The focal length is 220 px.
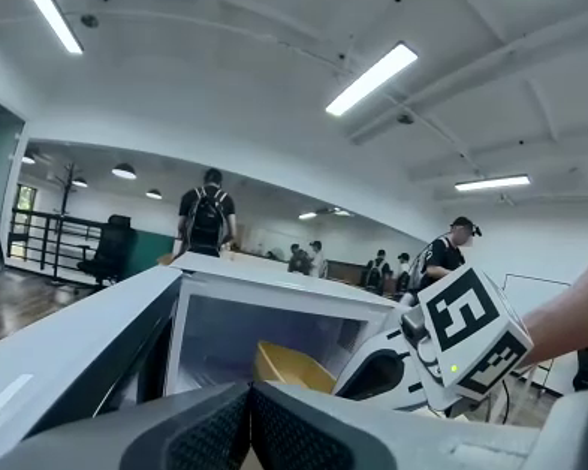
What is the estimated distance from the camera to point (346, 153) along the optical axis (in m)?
4.065

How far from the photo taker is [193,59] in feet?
9.343

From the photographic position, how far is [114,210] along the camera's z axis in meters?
4.192

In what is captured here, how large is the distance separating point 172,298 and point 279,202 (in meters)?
5.083

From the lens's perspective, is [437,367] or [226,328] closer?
[437,367]

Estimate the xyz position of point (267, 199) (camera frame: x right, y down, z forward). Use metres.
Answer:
(-0.600, -0.810, 5.156)

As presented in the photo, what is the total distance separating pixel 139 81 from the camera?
2687 mm

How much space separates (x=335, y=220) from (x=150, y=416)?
217.01 inches

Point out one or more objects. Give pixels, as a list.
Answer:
- container (298, 364)

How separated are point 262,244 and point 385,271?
8.855 feet

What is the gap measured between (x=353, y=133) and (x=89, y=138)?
13.922 ft

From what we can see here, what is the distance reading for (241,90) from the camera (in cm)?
331.6

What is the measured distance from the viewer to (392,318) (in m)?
0.360

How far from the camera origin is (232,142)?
324.8cm

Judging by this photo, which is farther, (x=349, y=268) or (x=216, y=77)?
(x=349, y=268)

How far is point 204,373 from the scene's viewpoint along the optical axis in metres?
0.350

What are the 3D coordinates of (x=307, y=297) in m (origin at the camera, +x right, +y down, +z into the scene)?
(0.020, 0.085, 0.304)

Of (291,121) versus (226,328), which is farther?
(291,121)
